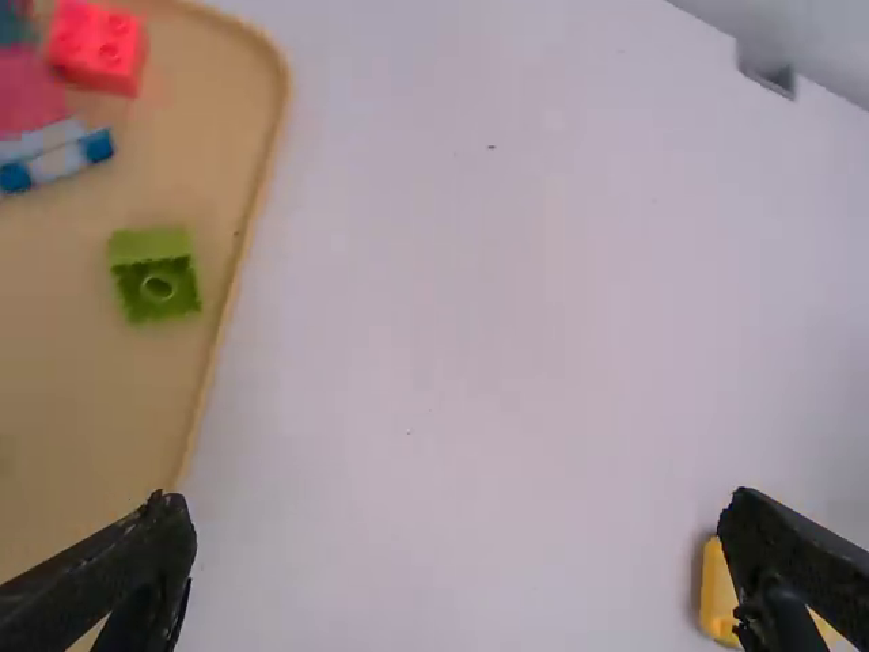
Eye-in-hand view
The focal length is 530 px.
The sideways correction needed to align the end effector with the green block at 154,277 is 124 millimetres to the left.
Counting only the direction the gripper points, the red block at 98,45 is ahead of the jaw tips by 200 millimetres.
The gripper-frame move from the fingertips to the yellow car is 157 millimetres to the right, 195 millimetres down and 136 millimetres forward.
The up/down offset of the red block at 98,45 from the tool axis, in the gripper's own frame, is 84 millimetres up.
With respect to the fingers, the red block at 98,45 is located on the left.
